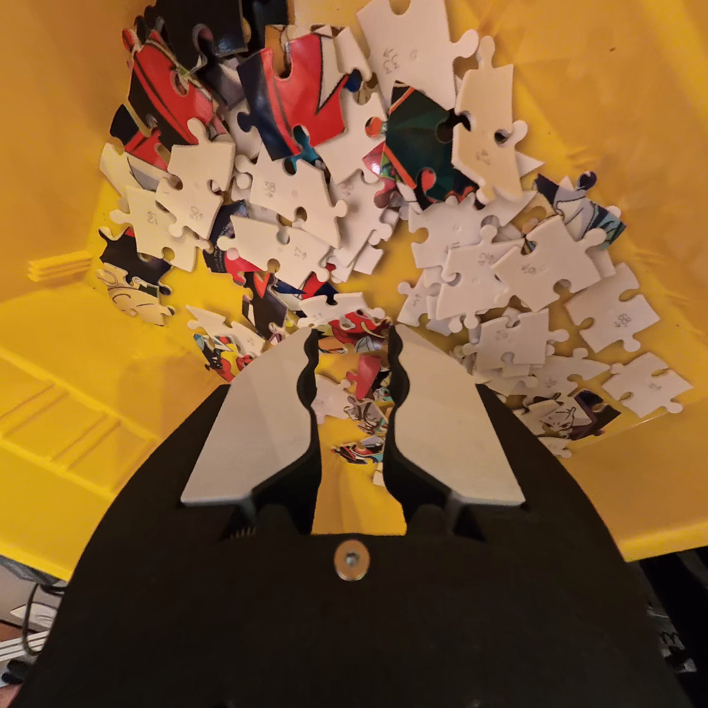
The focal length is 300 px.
Looking at point (687, 217) and point (35, 247), what sits nearer the lens is point (687, 217).
The distance of point (42, 89) from point (425, 240) is about 12.5 cm.
Point (42, 89) has a depth from the camera of 8.7 cm.
